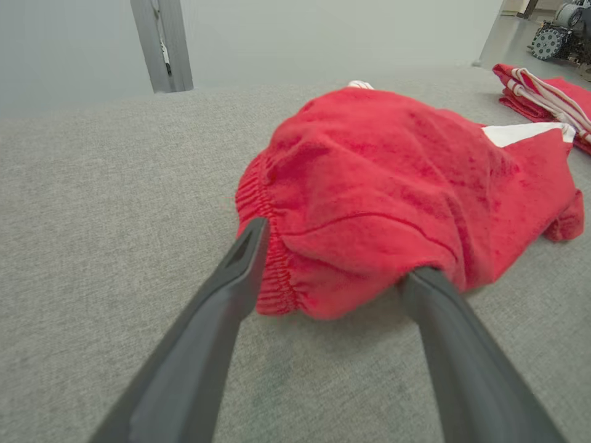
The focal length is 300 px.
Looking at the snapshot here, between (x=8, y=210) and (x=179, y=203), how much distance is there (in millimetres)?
99

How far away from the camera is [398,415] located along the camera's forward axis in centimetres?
12.6

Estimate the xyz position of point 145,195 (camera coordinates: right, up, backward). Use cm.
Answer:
(-9.6, 1.7, -19.7)

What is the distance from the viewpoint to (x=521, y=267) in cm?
18.1

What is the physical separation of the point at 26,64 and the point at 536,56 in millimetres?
2881

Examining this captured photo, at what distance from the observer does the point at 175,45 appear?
55.7cm

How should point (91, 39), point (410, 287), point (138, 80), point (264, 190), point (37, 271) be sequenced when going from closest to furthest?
point (410, 287) → point (264, 190) → point (37, 271) → point (91, 39) → point (138, 80)

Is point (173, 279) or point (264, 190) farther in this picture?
point (173, 279)

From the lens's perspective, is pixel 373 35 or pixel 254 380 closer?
pixel 254 380

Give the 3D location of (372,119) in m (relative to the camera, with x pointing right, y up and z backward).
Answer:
(0.030, 0.040, -0.114)

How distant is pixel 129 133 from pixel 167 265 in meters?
0.15

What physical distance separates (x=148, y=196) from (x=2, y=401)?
0.12 m

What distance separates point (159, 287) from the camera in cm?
15.4

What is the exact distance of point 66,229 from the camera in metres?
0.17

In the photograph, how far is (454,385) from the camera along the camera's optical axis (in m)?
0.06

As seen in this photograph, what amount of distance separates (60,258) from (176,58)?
53.8 cm

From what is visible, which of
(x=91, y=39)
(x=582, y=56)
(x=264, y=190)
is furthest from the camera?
(x=582, y=56)

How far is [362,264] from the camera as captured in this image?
0.09 m

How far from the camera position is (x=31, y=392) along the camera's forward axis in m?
0.12

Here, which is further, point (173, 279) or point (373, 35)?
point (373, 35)

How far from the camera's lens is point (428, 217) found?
9.7 centimetres

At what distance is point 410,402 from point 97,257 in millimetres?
169

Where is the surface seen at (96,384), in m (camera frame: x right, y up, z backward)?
(-0.080, -0.066, -0.125)
